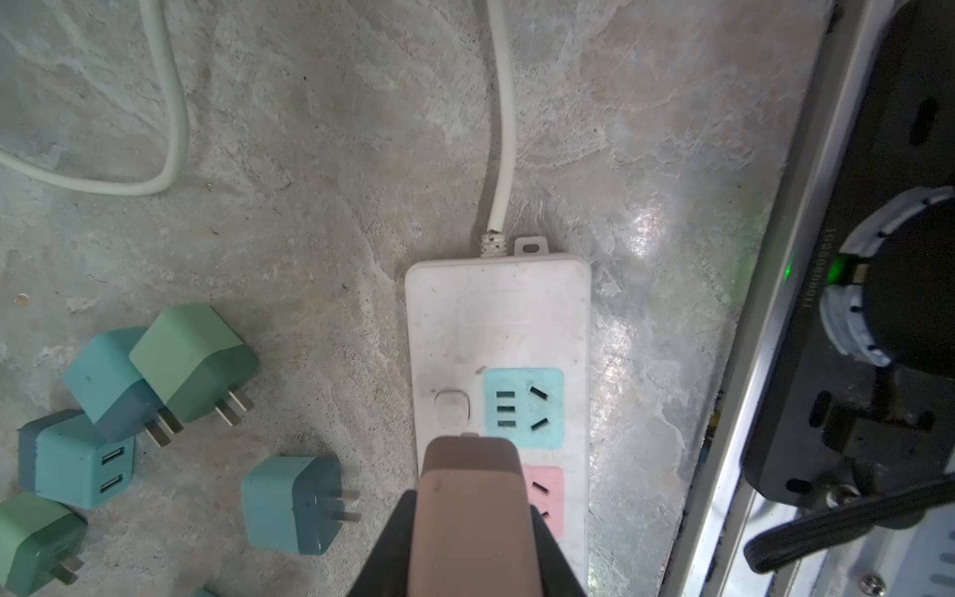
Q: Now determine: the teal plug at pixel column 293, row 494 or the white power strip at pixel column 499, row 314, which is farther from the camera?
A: Farther: the teal plug
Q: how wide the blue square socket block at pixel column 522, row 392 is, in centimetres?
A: 3.4 cm wide.
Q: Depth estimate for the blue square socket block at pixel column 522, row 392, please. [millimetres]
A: About 145 mm from the camera.
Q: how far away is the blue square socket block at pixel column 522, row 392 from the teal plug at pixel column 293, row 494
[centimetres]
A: Just about 12.7 cm.
